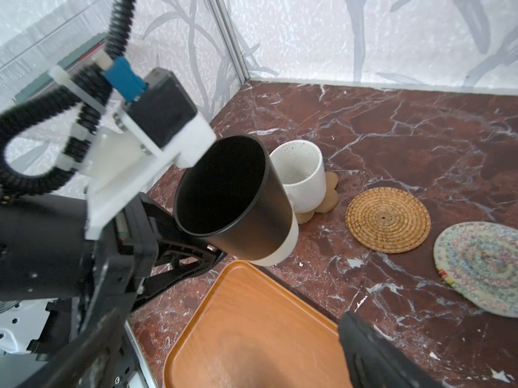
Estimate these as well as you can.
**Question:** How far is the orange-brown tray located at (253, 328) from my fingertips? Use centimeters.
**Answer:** 28.5 cm.

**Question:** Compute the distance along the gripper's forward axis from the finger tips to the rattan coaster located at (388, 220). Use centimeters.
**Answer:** 22.0 cm.

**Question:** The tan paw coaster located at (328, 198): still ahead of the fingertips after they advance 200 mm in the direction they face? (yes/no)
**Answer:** Yes.

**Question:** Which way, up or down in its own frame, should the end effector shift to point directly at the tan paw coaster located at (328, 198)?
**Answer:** Down.

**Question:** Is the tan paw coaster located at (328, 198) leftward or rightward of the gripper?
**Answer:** Right.

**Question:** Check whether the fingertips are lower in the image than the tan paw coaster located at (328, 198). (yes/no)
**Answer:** Yes.

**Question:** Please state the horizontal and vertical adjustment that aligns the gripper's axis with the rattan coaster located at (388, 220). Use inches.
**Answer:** Right: 9.9 in and down: 3.8 in.

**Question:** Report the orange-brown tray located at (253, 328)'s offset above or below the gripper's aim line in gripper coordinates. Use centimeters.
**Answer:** Down: 23.7 cm.

